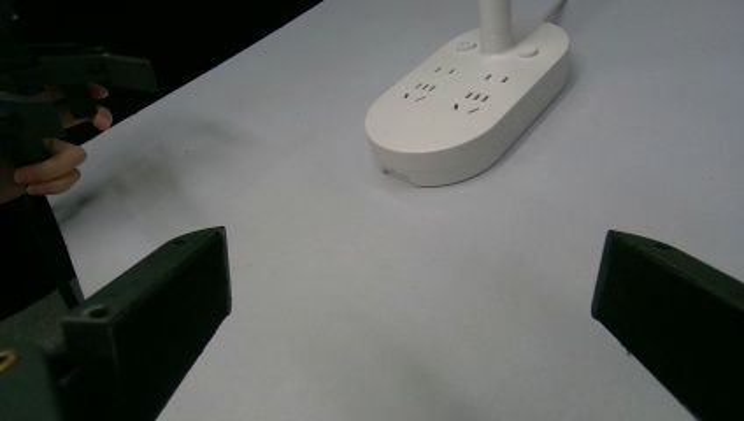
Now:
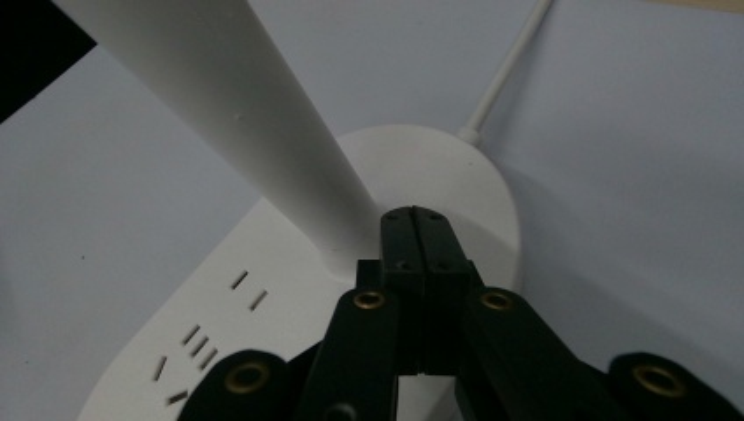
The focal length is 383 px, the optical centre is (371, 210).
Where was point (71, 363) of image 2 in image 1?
[310, 146]
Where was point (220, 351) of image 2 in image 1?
[438, 85]
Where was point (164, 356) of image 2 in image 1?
[406, 92]
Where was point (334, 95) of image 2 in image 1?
[450, 39]
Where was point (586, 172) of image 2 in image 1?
[592, 44]
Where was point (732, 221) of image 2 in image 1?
[655, 47]
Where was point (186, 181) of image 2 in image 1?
[362, 79]
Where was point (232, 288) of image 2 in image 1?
[435, 71]
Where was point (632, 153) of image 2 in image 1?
[612, 36]
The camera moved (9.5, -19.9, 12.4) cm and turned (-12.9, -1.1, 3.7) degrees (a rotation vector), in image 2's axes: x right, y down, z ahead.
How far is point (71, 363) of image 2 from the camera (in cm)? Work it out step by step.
Same point in image 1: (310, 146)
Lens distortion: small
With the camera's turn undone = (310, 146) rotated by (12.9, 1.1, -3.7) degrees = (307, 57)
Shift in y = 57 − 363 = -306 px
Pixels from centre = 57 − 210 = -153 px
Depth = (focal length × move down − pixels from centre × move ahead) ÷ shift = (383 × (-19.9) − (-153) × 12.4) ÷ (-306) = (-7621.7 − (-1897.2)) ÷ (-306) = -5724.5 ÷ (-306) = 18.7 cm
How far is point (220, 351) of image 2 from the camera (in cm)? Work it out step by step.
Same point in image 1: (438, 85)
Lens distortion: small
With the camera's turn undone = (438, 85) rotated by (12.9, 1.1, -3.7) degrees = (441, -26)
Shift in y = -26 − 351 = -377 px
Pixels from centre = -26 − 210 = -236 px
Depth = (focal length × move down − pixels from centre × move ahead) ÷ shift = (383 × (-19.9) − (-236) × 12.4) ÷ (-377) = (-7621.7 − (-2926.4)) ÷ (-377) = -4695.3 ÷ (-377) = 12.5 cm
